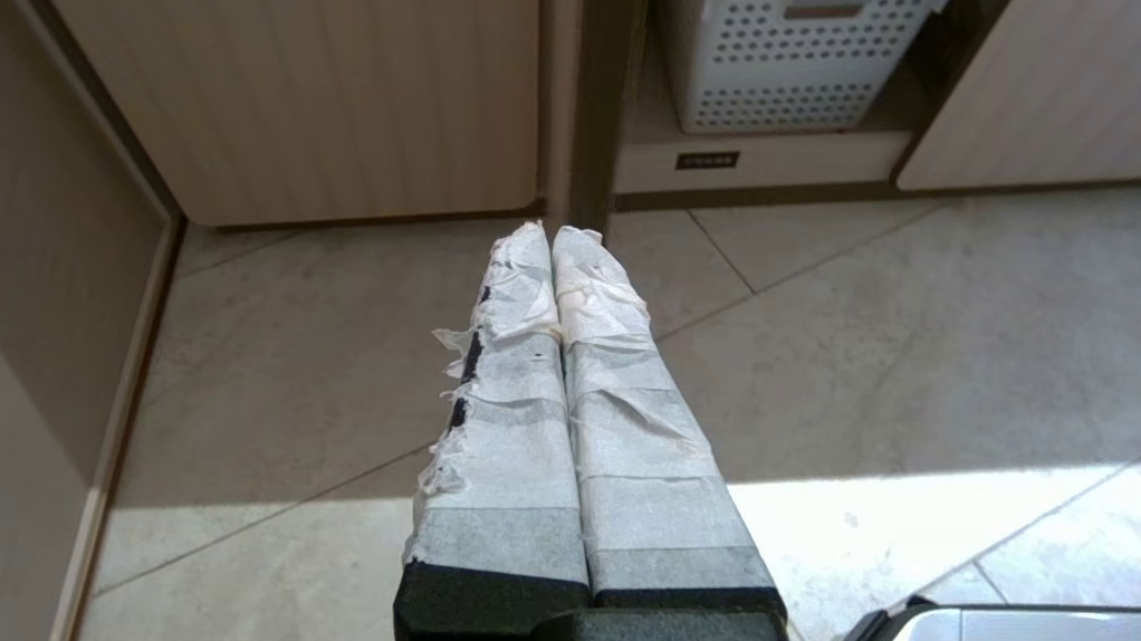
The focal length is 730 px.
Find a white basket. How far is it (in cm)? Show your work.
Position in the image: (773, 72)
Opposite edges: (660, 26), (924, 16)
Span in the image = sqrt((924 - 660)^2 + (26 - 16)^2) = 264 px
Physical span ≈ 27.8 cm
Distance = focal length * physical span / span in the image = 730 * 27.8 / 264 = 76.9 cm
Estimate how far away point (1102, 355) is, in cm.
78.9
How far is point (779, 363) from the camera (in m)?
0.805
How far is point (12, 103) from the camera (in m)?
0.625
